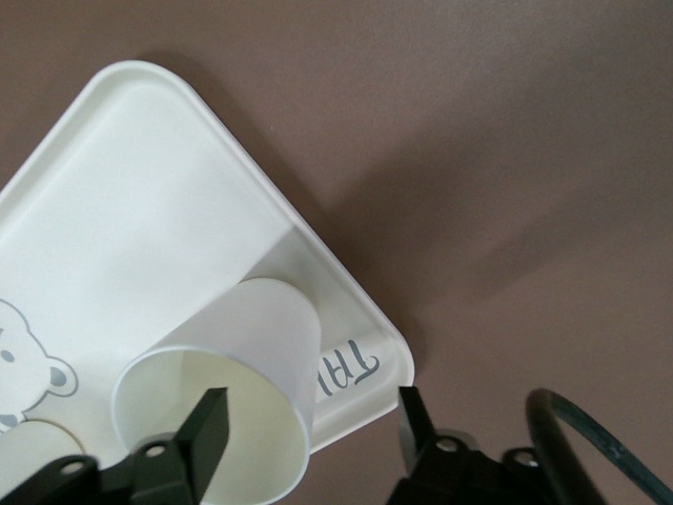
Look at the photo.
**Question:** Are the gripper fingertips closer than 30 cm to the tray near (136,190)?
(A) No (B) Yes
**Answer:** (B)

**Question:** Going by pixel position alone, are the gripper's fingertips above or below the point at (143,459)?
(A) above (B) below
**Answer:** (A)

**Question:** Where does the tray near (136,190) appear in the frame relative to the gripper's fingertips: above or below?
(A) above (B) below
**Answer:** (A)

